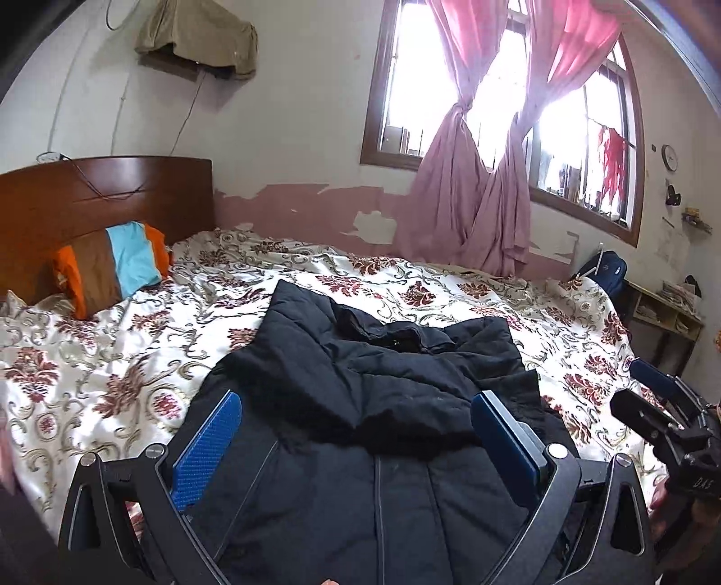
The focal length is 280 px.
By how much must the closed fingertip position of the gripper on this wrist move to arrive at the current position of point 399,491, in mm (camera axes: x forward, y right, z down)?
(95, 42, 137)

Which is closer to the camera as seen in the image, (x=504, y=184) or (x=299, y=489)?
(x=299, y=489)

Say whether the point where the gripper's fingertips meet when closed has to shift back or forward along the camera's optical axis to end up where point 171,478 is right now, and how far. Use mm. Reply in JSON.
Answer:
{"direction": "back", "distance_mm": 74}

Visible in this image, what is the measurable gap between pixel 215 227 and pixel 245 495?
164.3 cm

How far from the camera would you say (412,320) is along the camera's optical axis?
2.372ft

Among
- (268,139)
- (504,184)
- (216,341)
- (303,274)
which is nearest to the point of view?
(216,341)

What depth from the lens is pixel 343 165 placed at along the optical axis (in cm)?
129.4

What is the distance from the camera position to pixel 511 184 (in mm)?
1080

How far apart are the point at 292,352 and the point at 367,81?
4.855 feet

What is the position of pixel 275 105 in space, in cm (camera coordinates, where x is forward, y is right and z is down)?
(120.1, -46.1, -119.6)

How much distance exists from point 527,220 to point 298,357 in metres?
1.302

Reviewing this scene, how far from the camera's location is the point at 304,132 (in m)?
1.252

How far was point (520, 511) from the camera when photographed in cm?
17.6

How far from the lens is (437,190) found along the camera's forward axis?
1189mm

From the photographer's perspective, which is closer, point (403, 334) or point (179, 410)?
point (179, 410)

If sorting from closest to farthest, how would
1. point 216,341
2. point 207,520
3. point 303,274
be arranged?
point 207,520 → point 216,341 → point 303,274

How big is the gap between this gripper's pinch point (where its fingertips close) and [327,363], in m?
0.258

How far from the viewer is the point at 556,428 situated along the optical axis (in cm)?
30.1

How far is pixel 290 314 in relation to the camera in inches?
19.62

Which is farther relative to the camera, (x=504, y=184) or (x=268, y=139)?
(x=268, y=139)

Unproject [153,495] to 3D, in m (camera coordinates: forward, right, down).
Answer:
(0.045, -0.053, 0.047)

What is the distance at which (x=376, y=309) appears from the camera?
71.0cm

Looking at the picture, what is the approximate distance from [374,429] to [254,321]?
0.311 meters

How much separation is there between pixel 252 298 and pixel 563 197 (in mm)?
1548

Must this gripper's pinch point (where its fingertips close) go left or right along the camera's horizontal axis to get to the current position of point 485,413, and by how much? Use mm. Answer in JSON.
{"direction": "right", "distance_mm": 51}

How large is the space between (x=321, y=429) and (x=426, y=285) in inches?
31.34

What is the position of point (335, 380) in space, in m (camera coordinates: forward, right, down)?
(0.356, -0.027, 0.087)
